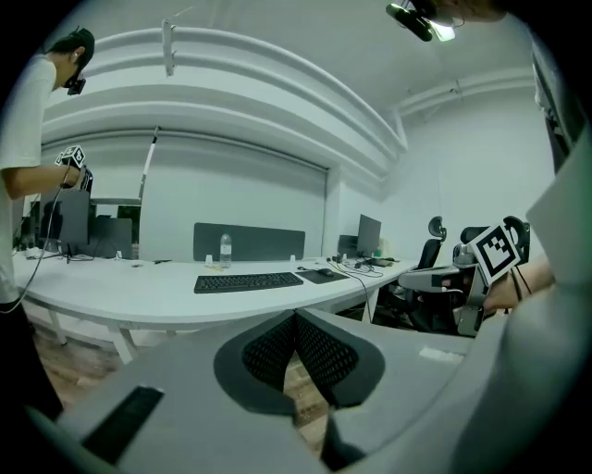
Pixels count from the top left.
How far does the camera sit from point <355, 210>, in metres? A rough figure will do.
1.57 m

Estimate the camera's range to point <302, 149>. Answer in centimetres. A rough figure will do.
121 cm

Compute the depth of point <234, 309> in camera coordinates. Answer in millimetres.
349 mm

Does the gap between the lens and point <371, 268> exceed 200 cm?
no

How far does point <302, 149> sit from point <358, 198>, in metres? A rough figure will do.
0.89 m

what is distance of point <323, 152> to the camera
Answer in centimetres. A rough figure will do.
128 cm

